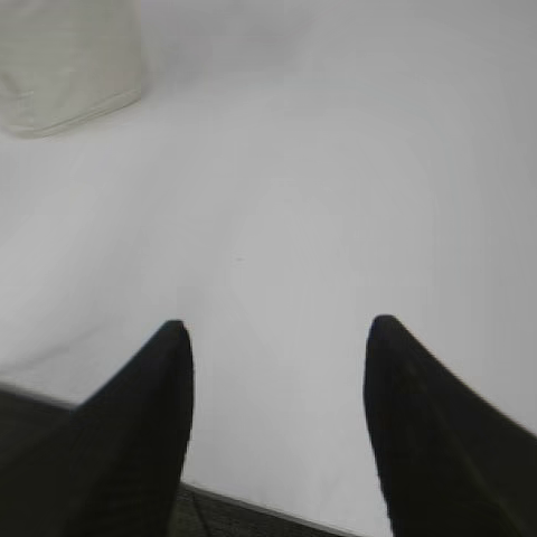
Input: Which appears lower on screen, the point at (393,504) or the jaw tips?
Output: the point at (393,504)
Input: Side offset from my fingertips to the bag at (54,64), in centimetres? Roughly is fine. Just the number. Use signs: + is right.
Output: -15
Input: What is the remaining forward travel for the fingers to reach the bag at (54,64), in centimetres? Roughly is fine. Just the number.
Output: 31
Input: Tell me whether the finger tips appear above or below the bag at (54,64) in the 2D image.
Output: below
